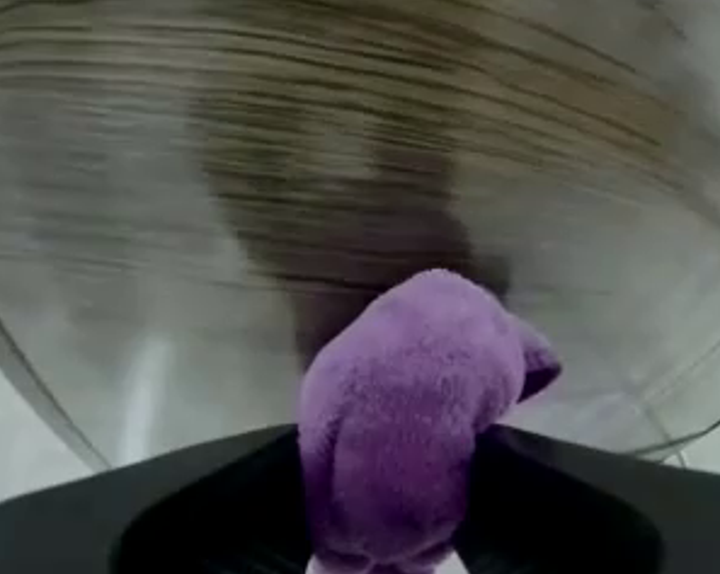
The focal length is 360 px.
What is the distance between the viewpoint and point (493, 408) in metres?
0.08

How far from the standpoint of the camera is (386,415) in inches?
3.06

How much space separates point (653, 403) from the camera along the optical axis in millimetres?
236

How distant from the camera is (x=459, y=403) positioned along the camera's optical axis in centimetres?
7.7

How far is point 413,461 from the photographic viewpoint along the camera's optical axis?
0.07m

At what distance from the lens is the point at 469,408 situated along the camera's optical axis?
78 mm

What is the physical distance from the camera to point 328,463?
81 mm

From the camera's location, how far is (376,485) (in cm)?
7.6

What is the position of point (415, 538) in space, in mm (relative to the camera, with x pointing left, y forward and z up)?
(-13, 79, -60)

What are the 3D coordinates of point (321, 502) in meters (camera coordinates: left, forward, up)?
(0.009, 0.083, -0.052)

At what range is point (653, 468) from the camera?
0.05 metres
